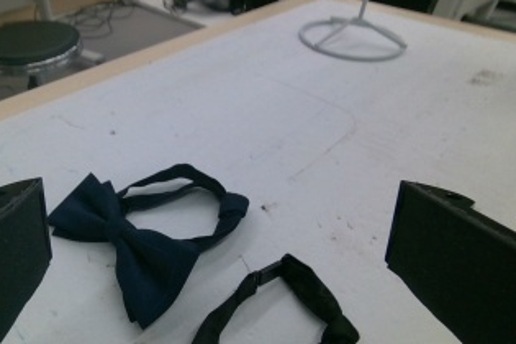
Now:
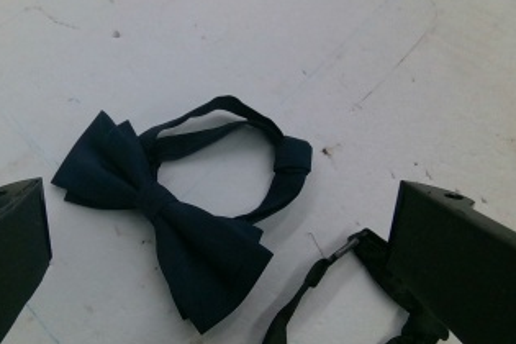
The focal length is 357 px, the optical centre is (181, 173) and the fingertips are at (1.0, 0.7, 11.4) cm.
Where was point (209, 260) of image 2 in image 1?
[154, 267]
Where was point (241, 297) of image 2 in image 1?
[176, 294]
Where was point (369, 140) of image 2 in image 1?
[300, 201]
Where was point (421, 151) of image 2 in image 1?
[343, 209]
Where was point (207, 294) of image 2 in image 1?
[150, 295]
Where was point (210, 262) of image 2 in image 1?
[155, 269]
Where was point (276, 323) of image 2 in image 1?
[206, 323]
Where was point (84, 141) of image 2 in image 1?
[74, 193]
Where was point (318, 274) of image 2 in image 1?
[251, 289]
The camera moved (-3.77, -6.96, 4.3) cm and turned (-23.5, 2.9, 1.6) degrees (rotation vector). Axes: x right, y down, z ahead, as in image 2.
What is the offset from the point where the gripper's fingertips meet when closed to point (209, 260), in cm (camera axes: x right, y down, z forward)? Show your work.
Match in image 1: (154, 267)
Lens distortion: small
Without the rotation = (154, 267) rotated by (23.5, -2.9, -1.6) degrees = (137, 119)
Disparity in y = 119 - 260 = -141 px
Pixels from centre = 119 - 173 = -54 px
Depth = (focal length * move down - pixels from centre * move ahead) / disparity = (357 * (-6.96) - (-54) * 4.3) / (-141) = (-2484.72 - (-232.2)) / (-141) = -2252.52 / (-141) = 16.0 cm
Right of the camera = (x - centre x) * depth / focal length = (209 - 181) * 16.0 / 357 = 1.3 cm
Down from the camera = (y - centre y) * depth / focal length = (260 - 173) * 16.0 / 357 = 3.9 cm
From the fingertips = (right, down, depth) - fingertips = (1.3, 3.9, 16.0) - (1.0, 0.7, 11.4) = (0.3, 3.2, 4.6) cm
Between the fingers? no
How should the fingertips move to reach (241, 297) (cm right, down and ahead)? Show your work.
Match in image 1: (176, 294)
Lens distortion: small
Without the rotation = (176, 294) rotated by (23.5, -2.9, -1.6) degrees = (160, 144)
Disparity in y = 144 - 297 = -153 px
Pixels from centre = 144 - 173 = -29 px
Depth = (focal length * move down - pixels from centre * move ahead) / disparity = (357 * (-6.96) - (-29) * 4.3) / (-153) = (-2484.72 - (-124.7)) / (-153) = -2360.02 / (-153) = 15.4 cm
Right of the camera = (x - centre x) * depth / focal length = (241 - 181) * 15.4 / 357 = 2.6 cm
Down from the camera = (y - centre y) * depth / focal length = (297 - 173) * 15.4 / 357 = 5.3 cm
From the fingertips = (right, down, depth) - fingertips = (2.6, 5.3, 15.4) - (1.0, 0.7, 11.4) = (1.6, 4.6, 4.0) cm
Between the fingers? no
